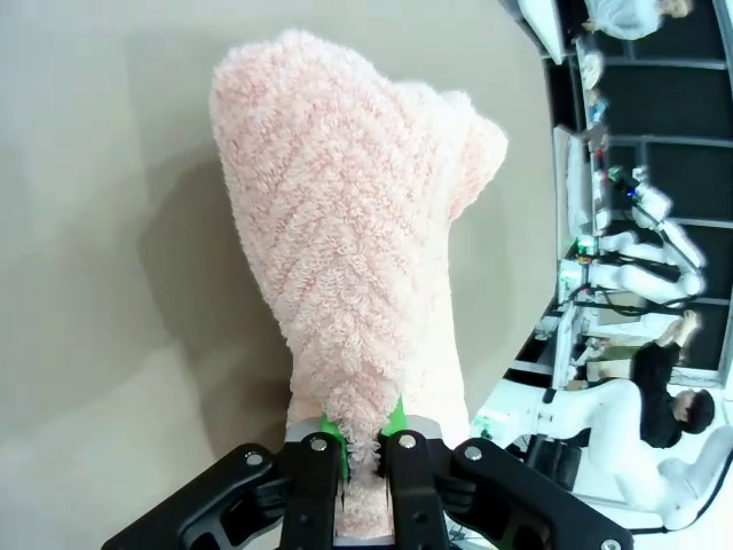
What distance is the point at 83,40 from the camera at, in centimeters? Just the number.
11.6
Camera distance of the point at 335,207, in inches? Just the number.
4.5
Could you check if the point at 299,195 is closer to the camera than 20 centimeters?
Yes.
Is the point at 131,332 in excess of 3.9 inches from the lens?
Yes.
